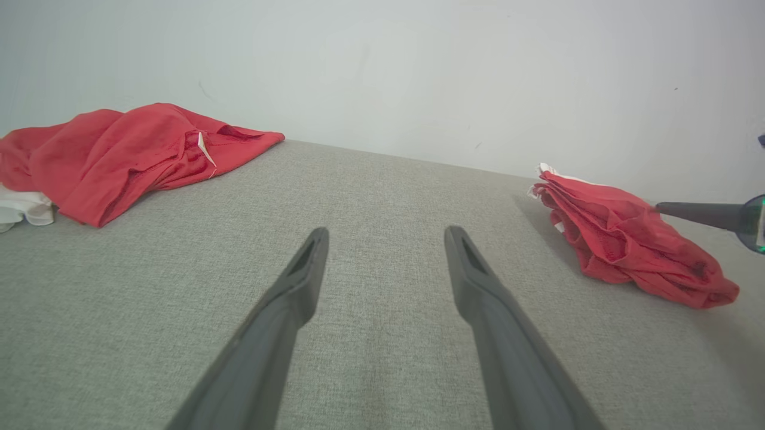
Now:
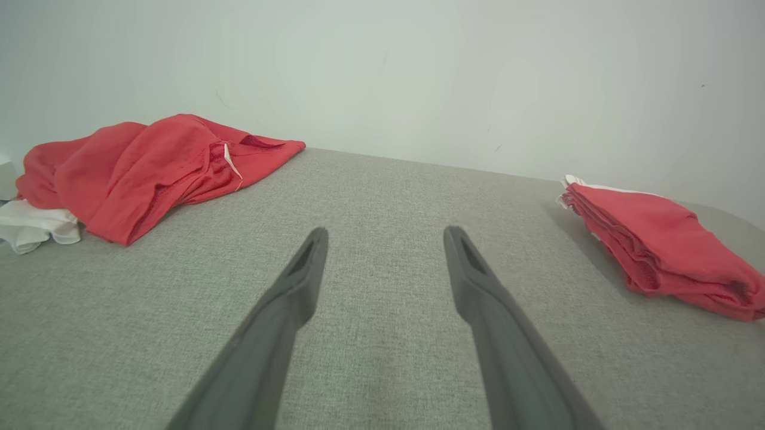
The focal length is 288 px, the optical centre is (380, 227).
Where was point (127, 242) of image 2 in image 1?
[98, 224]
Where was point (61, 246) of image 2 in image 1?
[35, 227]
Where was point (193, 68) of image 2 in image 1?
[176, 59]
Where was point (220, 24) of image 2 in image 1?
[204, 15]
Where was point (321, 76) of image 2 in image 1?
[304, 69]
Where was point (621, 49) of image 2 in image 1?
[597, 51]
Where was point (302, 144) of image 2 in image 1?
[281, 136]
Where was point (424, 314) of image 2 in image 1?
[380, 295]
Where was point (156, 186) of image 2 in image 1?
[130, 171]
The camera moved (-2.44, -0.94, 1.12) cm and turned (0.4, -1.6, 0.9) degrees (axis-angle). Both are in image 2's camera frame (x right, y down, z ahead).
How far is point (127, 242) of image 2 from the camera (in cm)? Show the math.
In image 1: (98, 224)
Lens distortion: too large to triangulate
Depth: about 22.7 cm
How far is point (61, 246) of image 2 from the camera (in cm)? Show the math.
In image 1: (35, 227)
Lens distortion: too large to triangulate
Depth: about 22.4 cm
